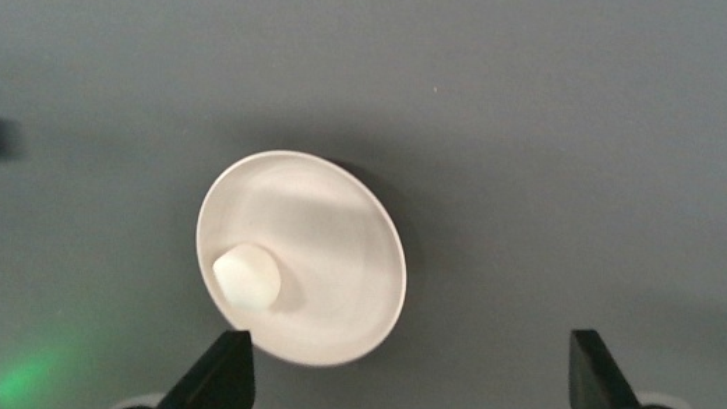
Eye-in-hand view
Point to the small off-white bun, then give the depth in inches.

[246, 277], 19.4 inches

